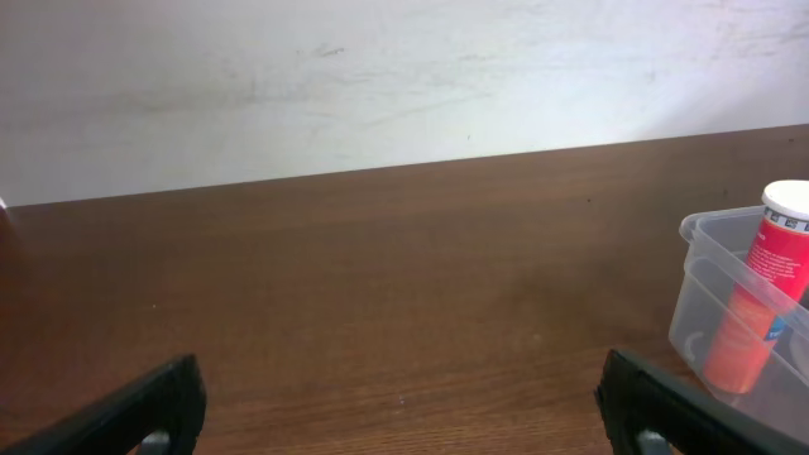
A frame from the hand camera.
[INFO] the orange bottle at (756, 303) distance (gripper tips): 22.8 cm
